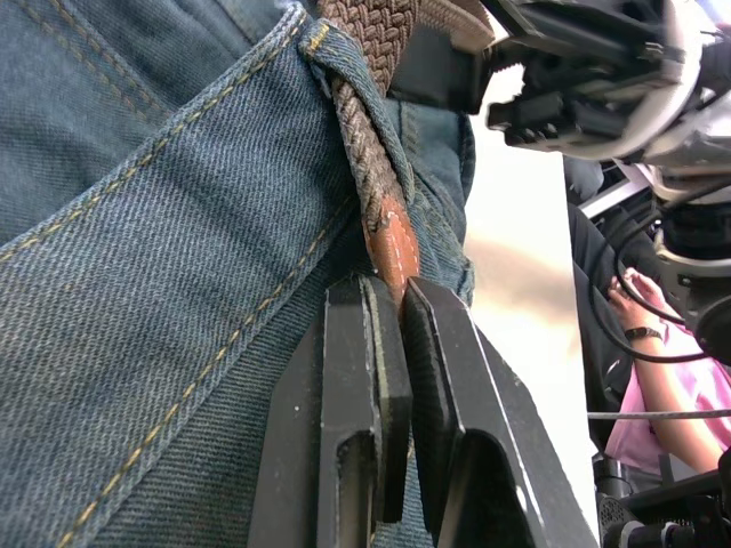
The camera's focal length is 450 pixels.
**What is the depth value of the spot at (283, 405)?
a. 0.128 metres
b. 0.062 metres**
b

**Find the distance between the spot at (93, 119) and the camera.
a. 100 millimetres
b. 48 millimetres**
a

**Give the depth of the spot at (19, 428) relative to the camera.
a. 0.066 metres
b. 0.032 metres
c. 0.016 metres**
a

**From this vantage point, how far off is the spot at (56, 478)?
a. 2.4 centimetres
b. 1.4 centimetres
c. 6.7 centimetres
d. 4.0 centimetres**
c

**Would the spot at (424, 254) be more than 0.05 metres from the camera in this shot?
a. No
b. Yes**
b

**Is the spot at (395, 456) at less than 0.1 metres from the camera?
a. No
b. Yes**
b

